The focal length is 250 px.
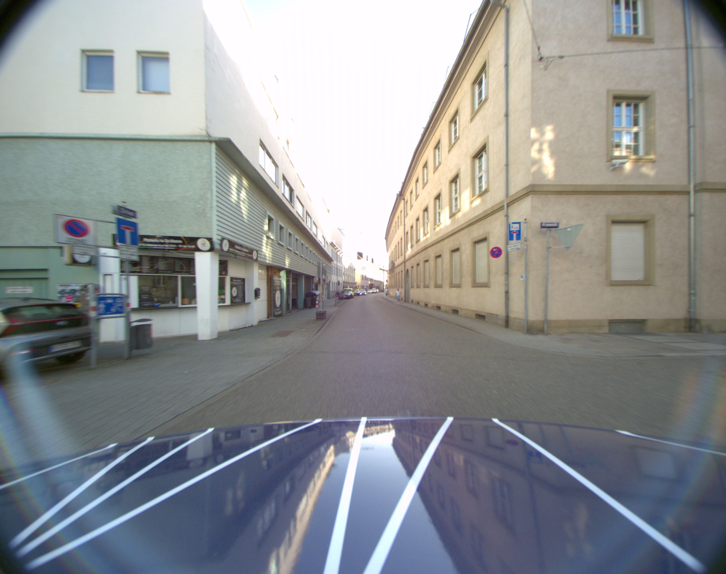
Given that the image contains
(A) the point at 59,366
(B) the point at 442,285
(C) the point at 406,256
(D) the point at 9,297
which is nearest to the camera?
(A) the point at 59,366

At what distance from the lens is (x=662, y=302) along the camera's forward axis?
28.5 feet

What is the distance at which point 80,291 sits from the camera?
294 inches

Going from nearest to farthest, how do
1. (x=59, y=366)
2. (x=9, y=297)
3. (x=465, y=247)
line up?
(x=59, y=366) → (x=9, y=297) → (x=465, y=247)

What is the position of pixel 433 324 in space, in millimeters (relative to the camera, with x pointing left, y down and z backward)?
(-3360, 1705, -12375)

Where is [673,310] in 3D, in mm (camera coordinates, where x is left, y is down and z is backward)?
(-10534, 701, -8680)

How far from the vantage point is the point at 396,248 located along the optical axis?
39189mm

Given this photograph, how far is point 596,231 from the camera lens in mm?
8554

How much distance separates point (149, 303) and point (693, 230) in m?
18.3

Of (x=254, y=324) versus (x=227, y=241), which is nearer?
(x=227, y=241)

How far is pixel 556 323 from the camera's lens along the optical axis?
8.52 meters

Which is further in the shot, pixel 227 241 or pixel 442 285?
pixel 442 285

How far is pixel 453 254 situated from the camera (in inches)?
606

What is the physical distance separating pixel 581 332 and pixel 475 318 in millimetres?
4289

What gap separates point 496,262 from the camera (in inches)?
349

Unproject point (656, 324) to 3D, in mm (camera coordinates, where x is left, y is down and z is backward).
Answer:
(-9903, 1188, -8648)

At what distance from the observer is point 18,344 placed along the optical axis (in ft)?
14.7

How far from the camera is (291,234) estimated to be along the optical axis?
16788 mm

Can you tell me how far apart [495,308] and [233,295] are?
35.6ft

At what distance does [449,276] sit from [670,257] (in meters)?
8.72

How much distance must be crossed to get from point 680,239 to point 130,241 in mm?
16591

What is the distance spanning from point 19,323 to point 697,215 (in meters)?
18.0

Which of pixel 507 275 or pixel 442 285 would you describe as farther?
pixel 442 285
